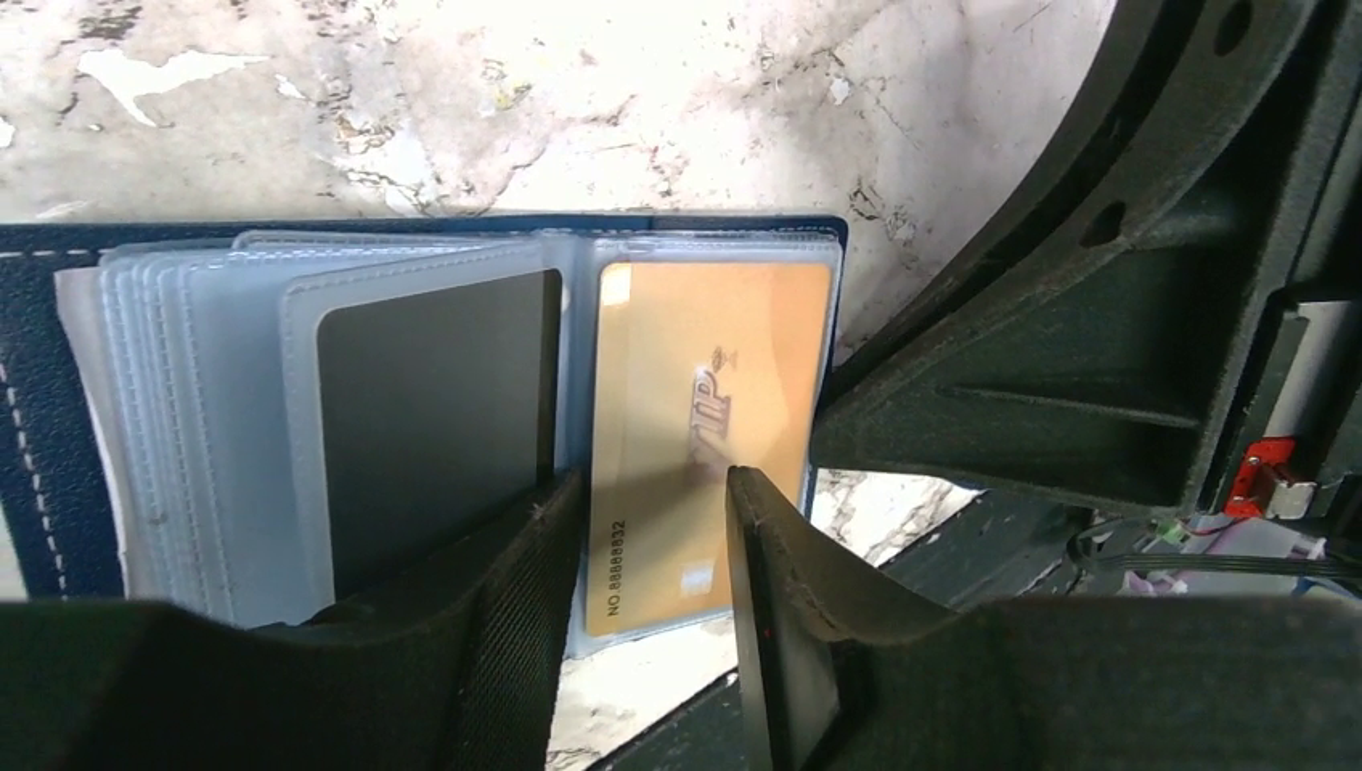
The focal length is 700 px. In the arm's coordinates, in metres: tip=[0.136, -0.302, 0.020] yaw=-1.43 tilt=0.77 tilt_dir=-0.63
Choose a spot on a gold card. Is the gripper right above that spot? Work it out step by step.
Gold card: at (712, 325)
Spot straight below the gripper: (648, 477)
Offset right in the picture ≈ 0.015 m
Offset up in the picture ≈ 0.032 m
Picture right, in the arm's axes = (cos(yaw), sin(yaw)) = (cos(-1.43), sin(-1.43)) = (0.140, -0.990)
Picture up, in the arm's axes = (-sin(yaw), cos(yaw)) = (0.990, 0.140)
Move = offset right × picture right + offset up × picture up = 0.015 × (0.140, -0.990) + 0.032 × (0.990, 0.140) = (0.034, -0.010) m
Goal = tip + move = (0.136, -0.302) + (0.034, -0.010) = (0.170, -0.312) m
Distance to move = √(0.034² + (-0.010)²) = 0.035 m
Lined up (within 0.02 m)? 0.035 ≥ 0.02, so no
